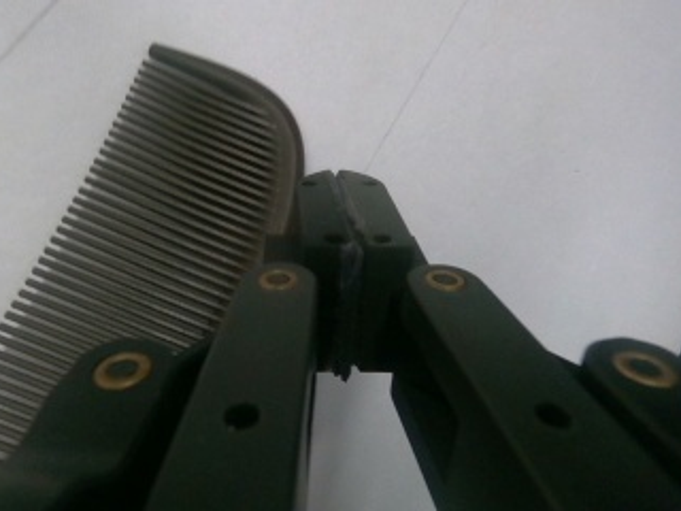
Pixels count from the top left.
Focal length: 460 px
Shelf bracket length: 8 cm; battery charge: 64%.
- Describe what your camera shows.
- A dark comb lies on a pale surface, partly hidden behind the closed black jaws of the gripper.
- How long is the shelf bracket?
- The shelf bracket is 8 cm long.
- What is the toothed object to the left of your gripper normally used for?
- Combing hair
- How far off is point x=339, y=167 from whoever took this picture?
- ~12.7 cm
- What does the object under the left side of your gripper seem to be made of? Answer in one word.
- Plastic
